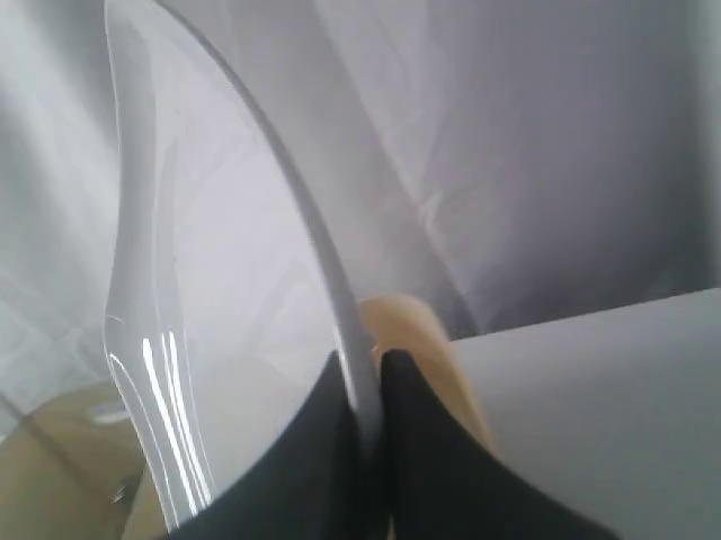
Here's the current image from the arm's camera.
Which has more distance from the camera: the point at <41, 115> or the point at <622, 28>?
Comparing how far the point at <622, 28> and the point at <41, 115> are from the camera, the farther is the point at <41, 115>.
depth of the point at <558, 91>
The point at <558, 91> appears at a camera distance of 43.8 centimetres.
Quick one: depth of the point at <345, 475>?
The z-distance from the camera to the point at <345, 475> is 7.4 centimetres.
